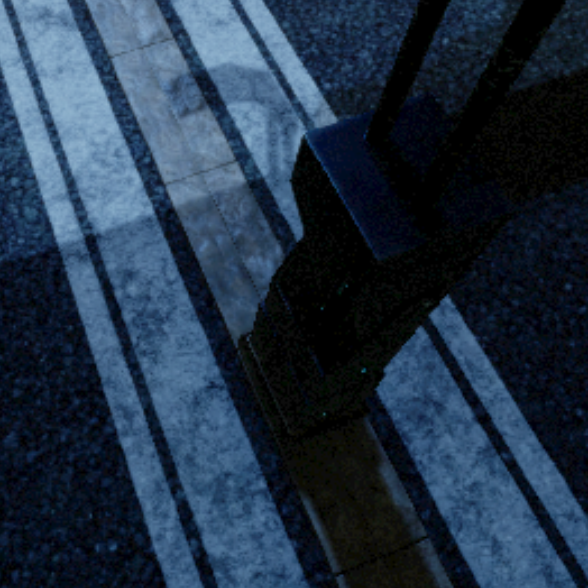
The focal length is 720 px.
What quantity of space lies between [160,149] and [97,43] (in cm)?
118

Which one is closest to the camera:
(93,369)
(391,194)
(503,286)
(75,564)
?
(391,194)

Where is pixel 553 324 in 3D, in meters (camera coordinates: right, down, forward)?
(1.52, 0.11, 5.02)

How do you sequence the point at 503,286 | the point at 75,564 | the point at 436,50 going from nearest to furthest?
the point at 75,564 < the point at 503,286 < the point at 436,50

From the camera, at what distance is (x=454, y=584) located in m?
4.41

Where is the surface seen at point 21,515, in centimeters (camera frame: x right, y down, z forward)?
(-153, 121, 410)

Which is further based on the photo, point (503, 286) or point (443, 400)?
point (503, 286)

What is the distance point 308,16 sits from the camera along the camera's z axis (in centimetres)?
572

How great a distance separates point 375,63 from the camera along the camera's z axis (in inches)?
221

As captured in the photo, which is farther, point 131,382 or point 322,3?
point 322,3

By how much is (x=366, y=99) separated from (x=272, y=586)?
10.7ft

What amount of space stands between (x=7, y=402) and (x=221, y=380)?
129cm

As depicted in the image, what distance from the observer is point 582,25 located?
6.02m

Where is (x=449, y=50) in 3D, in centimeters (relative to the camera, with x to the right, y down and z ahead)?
(120, -193, 576)

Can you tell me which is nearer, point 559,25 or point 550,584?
point 550,584

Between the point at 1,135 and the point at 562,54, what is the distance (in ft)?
14.3

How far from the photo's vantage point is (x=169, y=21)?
5.55m

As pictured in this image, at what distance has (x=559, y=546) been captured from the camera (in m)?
4.55

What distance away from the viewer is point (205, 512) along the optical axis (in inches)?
169

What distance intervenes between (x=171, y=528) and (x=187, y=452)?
40 cm

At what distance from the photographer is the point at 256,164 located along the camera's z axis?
17.0 feet

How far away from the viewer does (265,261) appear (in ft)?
15.9

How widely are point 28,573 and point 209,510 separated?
1027 millimetres
